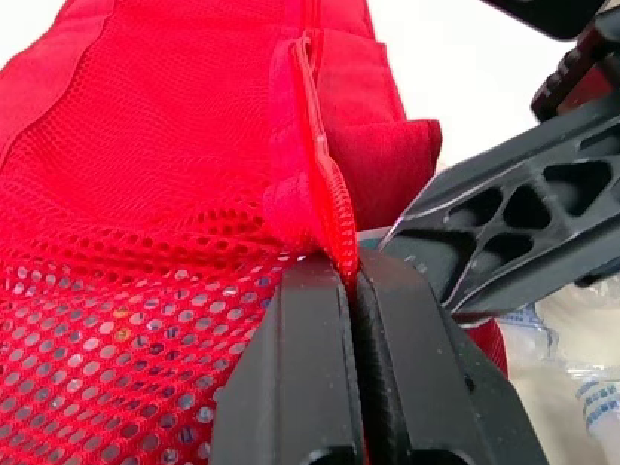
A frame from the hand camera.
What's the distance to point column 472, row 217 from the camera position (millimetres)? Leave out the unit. 100
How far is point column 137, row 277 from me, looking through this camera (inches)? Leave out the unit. 5.2
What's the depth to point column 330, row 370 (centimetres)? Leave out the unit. 6.5
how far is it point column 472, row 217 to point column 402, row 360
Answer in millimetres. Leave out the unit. 41
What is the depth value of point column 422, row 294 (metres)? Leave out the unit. 0.078
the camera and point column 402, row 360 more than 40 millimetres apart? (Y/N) Y.
